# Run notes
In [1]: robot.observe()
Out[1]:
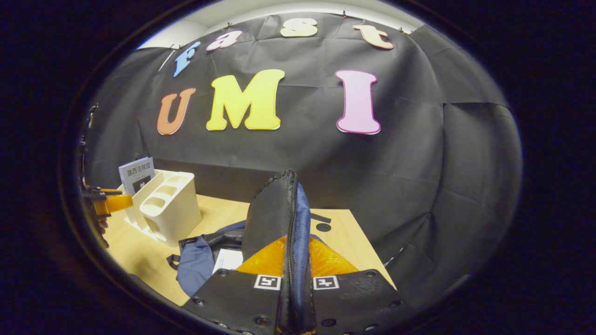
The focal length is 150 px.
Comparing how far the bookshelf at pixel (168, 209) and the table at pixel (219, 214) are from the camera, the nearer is the bookshelf.
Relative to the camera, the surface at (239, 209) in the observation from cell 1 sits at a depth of 61 cm.
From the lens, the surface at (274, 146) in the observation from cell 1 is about 57 cm away.
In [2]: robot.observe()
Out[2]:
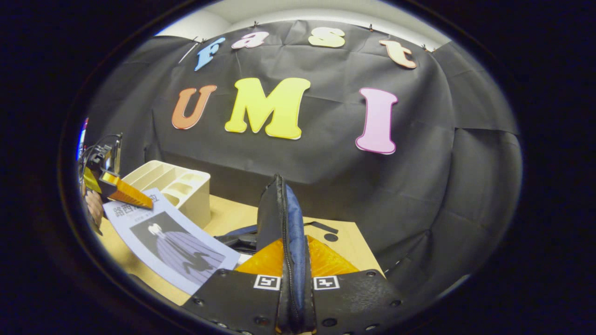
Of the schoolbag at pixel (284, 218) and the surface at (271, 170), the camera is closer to the schoolbag at pixel (284, 218).
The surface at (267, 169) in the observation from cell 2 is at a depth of 62 cm.
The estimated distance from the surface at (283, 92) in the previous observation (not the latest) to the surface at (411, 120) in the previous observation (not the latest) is 52 cm.
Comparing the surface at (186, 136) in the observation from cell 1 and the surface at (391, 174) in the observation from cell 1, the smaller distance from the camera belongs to the surface at (391, 174) in the observation from cell 1.
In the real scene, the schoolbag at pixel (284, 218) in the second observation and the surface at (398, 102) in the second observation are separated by 64 cm, point to point.
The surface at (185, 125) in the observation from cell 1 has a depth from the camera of 59 cm.
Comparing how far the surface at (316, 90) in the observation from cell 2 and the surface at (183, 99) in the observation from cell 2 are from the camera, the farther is the surface at (183, 99) in the observation from cell 2.
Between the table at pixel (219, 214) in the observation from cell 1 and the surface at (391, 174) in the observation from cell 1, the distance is 72 cm.
